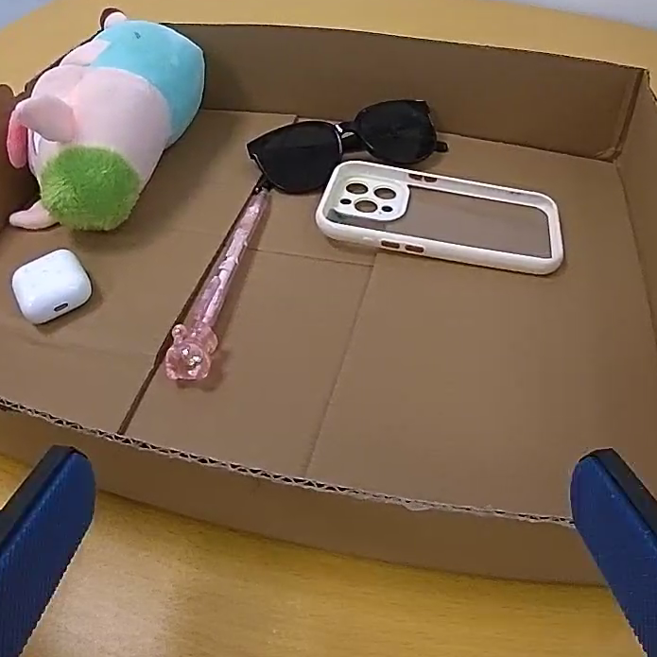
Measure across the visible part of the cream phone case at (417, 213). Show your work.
Physical span: about 15.3 cm
Opposite edges: (321, 196), (561, 239)
Apparent span = sqrt((561 - 321)^2 + (239 - 196)^2) = 244 px
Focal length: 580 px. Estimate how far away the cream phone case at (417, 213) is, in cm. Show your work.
Depth = focal length * physical span / apparent span = 580 * 15.3 / 244 = 36.4 cm
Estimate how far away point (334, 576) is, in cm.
20.8
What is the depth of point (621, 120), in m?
0.395
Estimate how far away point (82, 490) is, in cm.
10.1
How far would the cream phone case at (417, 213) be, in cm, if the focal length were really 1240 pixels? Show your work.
Depth = focal length * physical span / apparent span = 1240 * 15.3 / 244 = 77.8 cm
